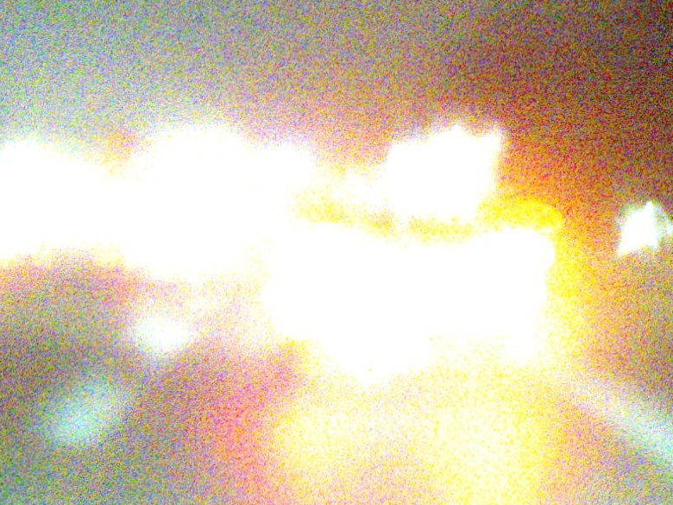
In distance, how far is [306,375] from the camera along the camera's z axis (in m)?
21.0

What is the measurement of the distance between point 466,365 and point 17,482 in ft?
18.8

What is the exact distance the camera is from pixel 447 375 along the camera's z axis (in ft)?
68.7

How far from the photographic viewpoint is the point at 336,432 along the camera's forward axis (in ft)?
68.7

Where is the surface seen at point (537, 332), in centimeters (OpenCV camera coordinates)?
(143, 57, 2112)

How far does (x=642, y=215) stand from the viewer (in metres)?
50.3

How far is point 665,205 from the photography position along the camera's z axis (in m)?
50.2

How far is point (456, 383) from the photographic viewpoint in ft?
69.0

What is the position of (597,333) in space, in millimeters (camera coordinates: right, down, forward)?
(1866, 574, 21126)

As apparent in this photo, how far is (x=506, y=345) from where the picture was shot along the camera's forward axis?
829 inches

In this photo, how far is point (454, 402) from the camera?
825 inches

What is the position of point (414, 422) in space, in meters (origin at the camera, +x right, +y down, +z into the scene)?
(0.55, 1.19, 20.78)

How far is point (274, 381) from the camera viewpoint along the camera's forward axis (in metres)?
21.0
